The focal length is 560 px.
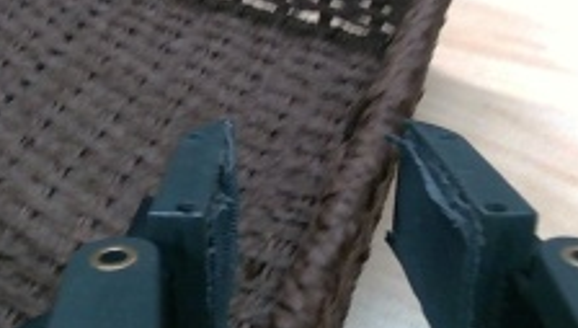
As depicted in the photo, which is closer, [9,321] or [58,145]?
[9,321]

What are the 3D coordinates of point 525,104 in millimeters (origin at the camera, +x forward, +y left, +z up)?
(280, -117, 30)

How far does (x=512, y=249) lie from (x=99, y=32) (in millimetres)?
258

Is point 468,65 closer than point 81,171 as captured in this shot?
No

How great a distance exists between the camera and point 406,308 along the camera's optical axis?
21.9 cm

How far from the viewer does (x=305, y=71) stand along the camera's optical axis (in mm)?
273

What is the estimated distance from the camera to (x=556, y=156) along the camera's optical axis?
0.260 meters

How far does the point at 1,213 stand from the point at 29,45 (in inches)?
3.88

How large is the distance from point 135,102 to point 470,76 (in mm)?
171

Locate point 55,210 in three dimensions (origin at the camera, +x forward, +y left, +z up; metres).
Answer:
(0.227, 0.096, -0.019)

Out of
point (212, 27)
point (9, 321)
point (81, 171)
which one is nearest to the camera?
point (9, 321)

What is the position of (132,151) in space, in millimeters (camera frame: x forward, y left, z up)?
(244, 69, 6)

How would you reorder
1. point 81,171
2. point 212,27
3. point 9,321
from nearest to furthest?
point 9,321 → point 81,171 → point 212,27

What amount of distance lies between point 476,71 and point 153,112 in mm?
167

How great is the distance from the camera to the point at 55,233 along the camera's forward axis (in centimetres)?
22.1

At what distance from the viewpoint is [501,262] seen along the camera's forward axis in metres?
0.078

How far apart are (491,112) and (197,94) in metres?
0.144

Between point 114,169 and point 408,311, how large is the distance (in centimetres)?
13.3

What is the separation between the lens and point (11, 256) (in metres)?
0.216

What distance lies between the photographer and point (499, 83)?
28.9 centimetres

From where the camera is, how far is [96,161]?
241mm

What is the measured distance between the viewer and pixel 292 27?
0.941 feet
